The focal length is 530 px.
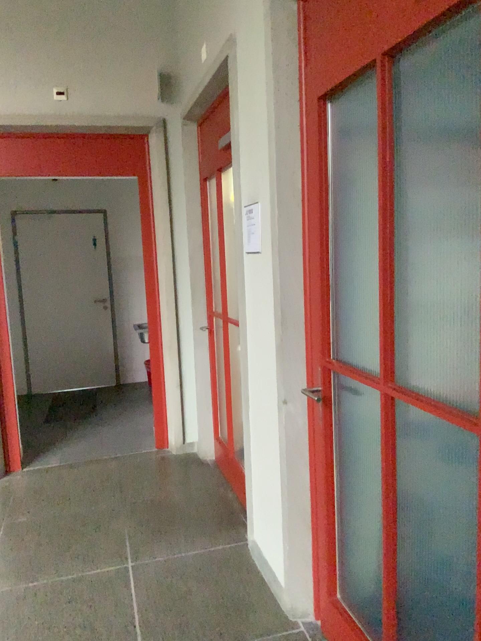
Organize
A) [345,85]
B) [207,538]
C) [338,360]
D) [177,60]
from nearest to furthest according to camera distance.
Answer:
[345,85] → [338,360] → [207,538] → [177,60]

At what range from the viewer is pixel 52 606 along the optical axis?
2.30 metres

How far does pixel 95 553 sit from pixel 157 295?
6.19 ft

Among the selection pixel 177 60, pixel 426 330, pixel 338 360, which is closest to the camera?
pixel 426 330

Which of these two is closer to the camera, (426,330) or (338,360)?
(426,330)

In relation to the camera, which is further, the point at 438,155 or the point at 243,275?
the point at 243,275

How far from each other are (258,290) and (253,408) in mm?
564

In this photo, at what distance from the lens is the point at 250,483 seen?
2.63 metres

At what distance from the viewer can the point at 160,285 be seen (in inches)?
157

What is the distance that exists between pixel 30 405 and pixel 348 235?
13.0 feet

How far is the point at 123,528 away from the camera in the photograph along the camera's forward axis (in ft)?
9.52

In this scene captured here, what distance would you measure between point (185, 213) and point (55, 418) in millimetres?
2270

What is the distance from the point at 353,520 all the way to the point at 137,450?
7.35ft

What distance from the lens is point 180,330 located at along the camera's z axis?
399 cm

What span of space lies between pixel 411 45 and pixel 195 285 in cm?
237

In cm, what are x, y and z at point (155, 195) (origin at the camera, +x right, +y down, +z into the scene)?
(-62, -87, 392)

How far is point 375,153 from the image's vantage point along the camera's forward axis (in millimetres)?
1637

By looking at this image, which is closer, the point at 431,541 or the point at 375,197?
the point at 431,541

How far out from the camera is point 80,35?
358cm

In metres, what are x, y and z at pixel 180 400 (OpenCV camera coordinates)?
(-0.45, 0.67, 4.06)

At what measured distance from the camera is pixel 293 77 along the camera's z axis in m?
1.88

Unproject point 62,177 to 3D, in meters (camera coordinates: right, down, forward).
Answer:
(-1.26, -0.96, 3.78)

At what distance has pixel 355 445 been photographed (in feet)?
6.91
